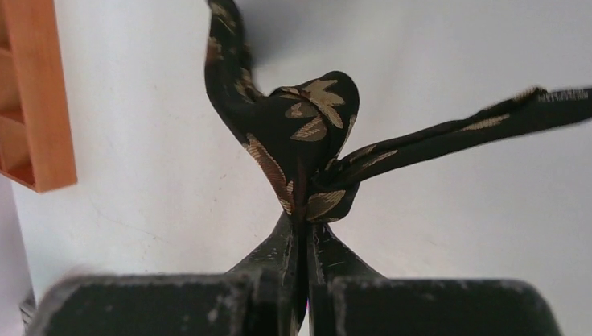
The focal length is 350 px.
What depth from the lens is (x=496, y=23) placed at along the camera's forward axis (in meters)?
0.20

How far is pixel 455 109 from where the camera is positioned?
8.85 inches

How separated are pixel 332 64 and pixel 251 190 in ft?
0.46

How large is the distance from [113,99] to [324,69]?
27.0 cm

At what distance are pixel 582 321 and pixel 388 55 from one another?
21.7 cm

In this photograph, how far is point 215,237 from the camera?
37.3 centimetres

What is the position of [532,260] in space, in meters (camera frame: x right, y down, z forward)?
(0.157, 0.062, 0.224)

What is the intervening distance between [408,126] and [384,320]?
8.96 inches

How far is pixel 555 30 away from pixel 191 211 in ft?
1.14

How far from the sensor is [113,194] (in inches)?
17.75

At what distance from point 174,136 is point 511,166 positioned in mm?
305

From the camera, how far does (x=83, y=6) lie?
386 millimetres

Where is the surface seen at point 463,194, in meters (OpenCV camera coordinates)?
(0.116, 0.018, 0.236)

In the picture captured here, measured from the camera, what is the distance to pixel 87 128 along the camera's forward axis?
44.3 centimetres

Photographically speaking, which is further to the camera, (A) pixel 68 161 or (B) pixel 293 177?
(A) pixel 68 161

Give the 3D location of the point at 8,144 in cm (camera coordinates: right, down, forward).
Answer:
(-39.3, -3.2, 47.8)

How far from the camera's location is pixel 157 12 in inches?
13.15

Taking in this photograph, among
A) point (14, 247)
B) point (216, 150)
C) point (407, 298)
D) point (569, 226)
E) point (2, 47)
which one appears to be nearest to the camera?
point (407, 298)

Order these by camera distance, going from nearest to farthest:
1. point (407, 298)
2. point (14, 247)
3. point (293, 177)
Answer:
point (407, 298) < point (293, 177) < point (14, 247)

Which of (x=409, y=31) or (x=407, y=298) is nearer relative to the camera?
(x=407, y=298)

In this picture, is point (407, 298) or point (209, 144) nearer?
point (407, 298)

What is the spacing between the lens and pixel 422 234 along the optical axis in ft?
0.84

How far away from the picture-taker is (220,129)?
0.33m
